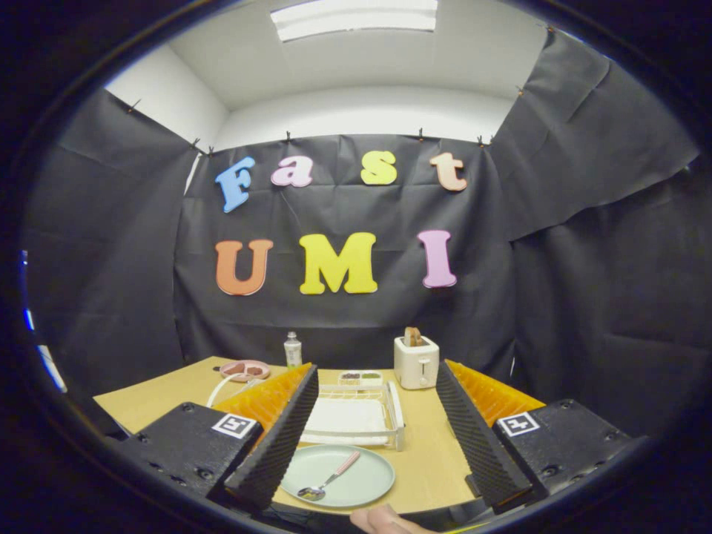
The additional distance from the camera to the surface at (432,153), beyond the white dish rack located at (361,416), is 73.3 cm.
The camera is separated from the white toaster located at (416,362) by 66.7 cm.
In this image, the depth of the small bottle located at (293,349) is roughly 75.7 cm.
The direct distance between the small divided tray located at (360,377) and the white dish rack located at (361,416) works out to 28.8 cm.
From the viewpoint of this photo, the pink dish located at (245,369) is 76.1 cm away.
The range from the camera to the small divided tray located at (360,377) is 76.6 cm.
